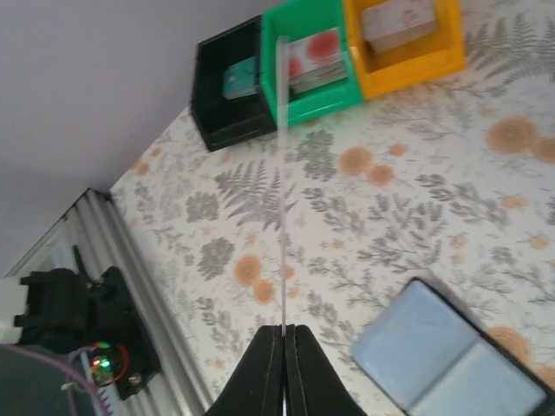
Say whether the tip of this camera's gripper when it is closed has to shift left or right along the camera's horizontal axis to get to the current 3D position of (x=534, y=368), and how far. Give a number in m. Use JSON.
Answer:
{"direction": "right", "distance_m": 0.214}

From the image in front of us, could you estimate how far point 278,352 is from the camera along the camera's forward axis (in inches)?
3.09

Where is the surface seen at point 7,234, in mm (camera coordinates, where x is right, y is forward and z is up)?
(-502, 690, -49)

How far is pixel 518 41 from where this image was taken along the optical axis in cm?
43.2

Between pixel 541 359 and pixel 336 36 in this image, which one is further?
pixel 336 36

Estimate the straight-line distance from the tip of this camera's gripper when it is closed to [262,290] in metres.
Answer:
0.373

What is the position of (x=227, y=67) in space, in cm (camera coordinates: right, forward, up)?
(-8.5, 63.4, 23.9)

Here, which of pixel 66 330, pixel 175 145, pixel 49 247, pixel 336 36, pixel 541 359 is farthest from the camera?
pixel 49 247

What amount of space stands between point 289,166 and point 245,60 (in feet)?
0.742

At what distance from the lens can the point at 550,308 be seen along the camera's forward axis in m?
0.318

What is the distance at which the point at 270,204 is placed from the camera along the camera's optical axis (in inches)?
19.97

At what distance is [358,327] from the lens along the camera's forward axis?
389 mm

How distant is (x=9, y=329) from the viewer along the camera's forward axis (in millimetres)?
379

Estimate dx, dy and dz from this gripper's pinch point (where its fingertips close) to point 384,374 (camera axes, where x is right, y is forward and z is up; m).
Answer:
(0.099, 0.254, -0.124)

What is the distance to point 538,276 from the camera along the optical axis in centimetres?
33.2

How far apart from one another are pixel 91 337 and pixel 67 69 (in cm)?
40.9

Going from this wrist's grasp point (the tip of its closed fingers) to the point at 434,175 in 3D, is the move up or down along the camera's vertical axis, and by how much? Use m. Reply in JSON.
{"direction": "up", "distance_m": 0.071}

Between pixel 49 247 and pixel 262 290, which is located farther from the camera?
pixel 49 247

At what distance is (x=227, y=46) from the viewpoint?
23.71 inches

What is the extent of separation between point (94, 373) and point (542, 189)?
22.46 inches

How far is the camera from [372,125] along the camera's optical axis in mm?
481

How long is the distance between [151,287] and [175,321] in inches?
3.01

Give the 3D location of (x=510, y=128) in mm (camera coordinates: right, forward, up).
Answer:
(251, 396, 86)

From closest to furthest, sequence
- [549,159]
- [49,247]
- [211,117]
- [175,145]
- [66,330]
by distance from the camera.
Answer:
1. [549,159]
2. [66,330]
3. [211,117]
4. [175,145]
5. [49,247]

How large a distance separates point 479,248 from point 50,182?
69.4 centimetres

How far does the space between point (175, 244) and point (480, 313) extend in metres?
0.410
